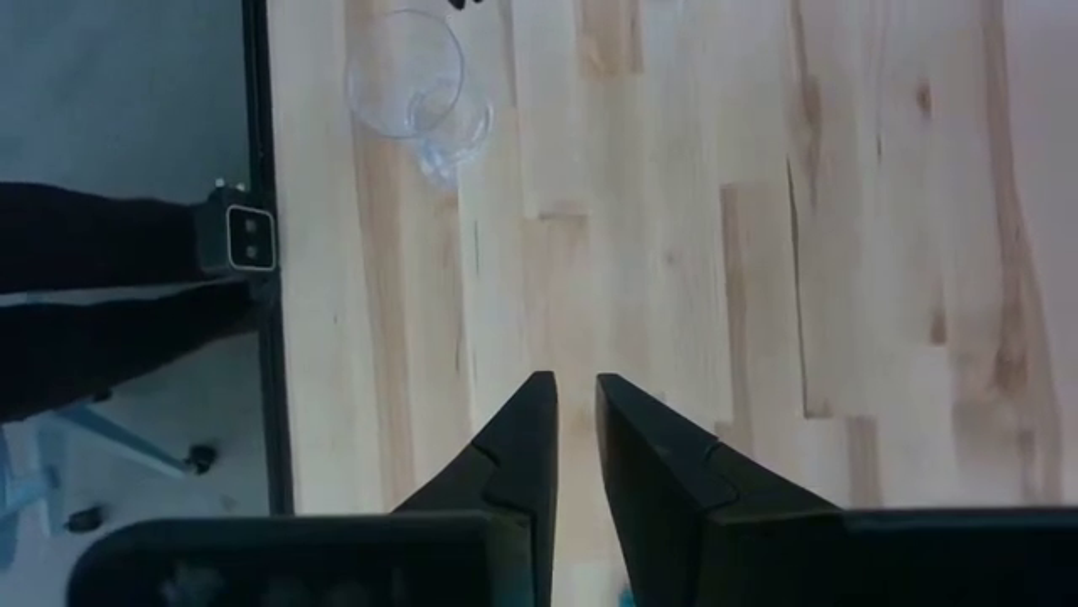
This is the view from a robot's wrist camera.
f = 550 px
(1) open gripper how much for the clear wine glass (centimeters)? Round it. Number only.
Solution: 8
